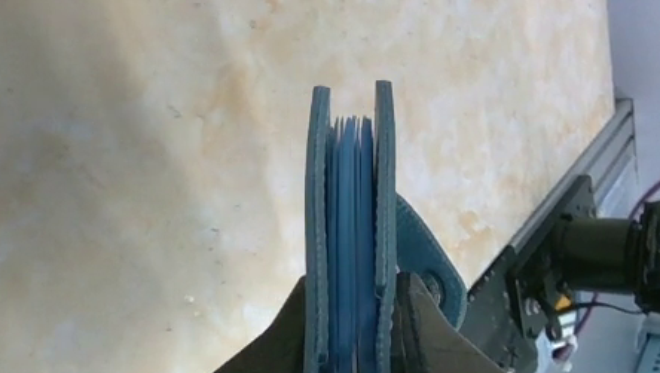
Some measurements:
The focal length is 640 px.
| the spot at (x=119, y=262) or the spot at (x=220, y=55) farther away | The spot at (x=220, y=55) |
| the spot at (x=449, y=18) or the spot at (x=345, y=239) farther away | The spot at (x=449, y=18) |
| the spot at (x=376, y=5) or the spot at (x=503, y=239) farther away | The spot at (x=503, y=239) |
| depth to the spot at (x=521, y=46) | 482mm |
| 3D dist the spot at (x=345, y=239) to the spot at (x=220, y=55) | 157mm |
